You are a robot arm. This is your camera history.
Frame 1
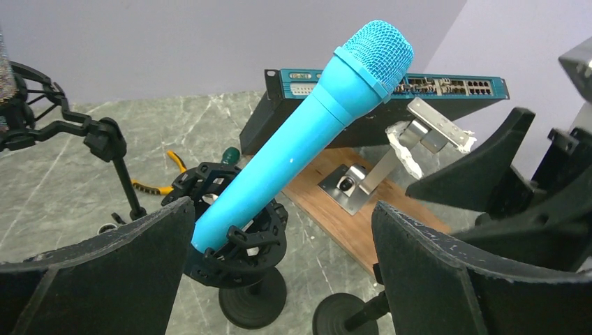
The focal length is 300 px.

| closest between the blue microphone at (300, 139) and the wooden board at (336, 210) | the blue microphone |
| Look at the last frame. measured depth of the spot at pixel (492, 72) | 828 millimeters |
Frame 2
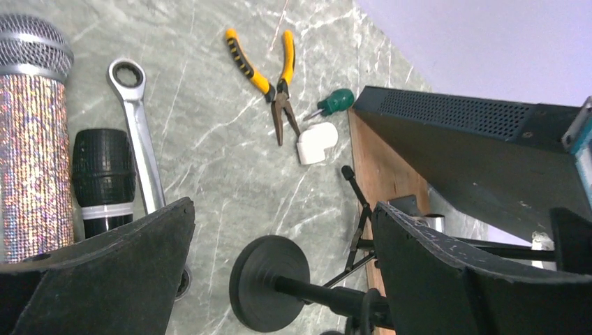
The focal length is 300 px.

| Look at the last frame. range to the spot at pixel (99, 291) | 77 millimeters |
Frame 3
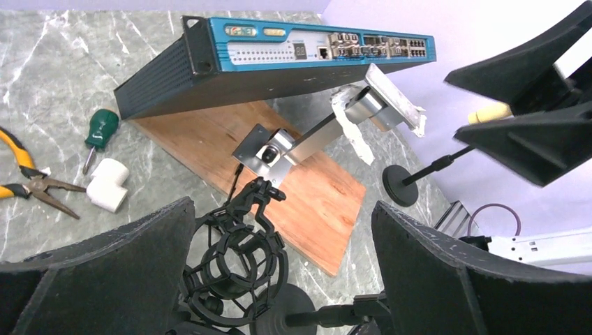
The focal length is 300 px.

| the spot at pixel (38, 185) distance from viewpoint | 363 millimeters |
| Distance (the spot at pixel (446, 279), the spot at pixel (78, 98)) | 532 millimeters |
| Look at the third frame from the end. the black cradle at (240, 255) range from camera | 228 millimeters |
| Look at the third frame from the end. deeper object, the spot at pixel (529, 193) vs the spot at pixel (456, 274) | the spot at pixel (529, 193) |
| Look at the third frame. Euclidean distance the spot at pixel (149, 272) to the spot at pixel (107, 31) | 571 millimeters |
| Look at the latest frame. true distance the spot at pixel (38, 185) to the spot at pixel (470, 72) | 503 millimeters |
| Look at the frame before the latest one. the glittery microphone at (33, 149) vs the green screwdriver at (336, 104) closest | the glittery microphone |
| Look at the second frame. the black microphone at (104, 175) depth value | 232 millimeters |
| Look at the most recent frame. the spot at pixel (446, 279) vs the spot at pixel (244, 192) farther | the spot at pixel (244, 192) |
